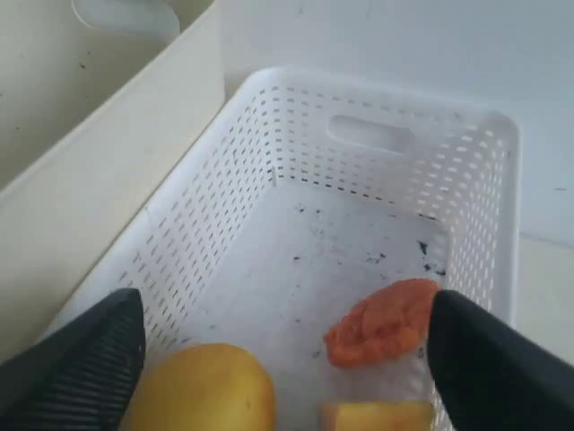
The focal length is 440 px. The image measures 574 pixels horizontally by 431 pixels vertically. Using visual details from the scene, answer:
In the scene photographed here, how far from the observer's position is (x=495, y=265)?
6.90 inches

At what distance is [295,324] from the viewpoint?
0.792 ft

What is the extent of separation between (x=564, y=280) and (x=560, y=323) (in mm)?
30

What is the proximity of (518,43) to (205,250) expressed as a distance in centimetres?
18.5

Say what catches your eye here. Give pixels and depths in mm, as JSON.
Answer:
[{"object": "white basket", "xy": [377, 135], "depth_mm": 260}]

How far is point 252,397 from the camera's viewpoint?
17.5 cm

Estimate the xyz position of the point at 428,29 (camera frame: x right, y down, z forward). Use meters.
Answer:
(0.069, -0.081, 0.215)

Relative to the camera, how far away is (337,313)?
0.245 metres

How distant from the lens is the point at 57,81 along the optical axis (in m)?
0.310

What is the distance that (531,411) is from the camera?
7.5cm

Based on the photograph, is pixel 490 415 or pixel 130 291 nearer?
pixel 490 415

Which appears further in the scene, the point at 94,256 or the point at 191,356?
the point at 191,356

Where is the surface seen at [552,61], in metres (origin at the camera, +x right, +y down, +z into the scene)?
(0.123, -0.063, 0.205)

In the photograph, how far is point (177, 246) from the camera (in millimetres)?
211

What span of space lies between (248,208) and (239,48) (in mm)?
99

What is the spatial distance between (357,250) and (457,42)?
128mm

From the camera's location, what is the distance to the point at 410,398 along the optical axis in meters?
0.215

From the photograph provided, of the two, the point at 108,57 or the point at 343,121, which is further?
the point at 108,57
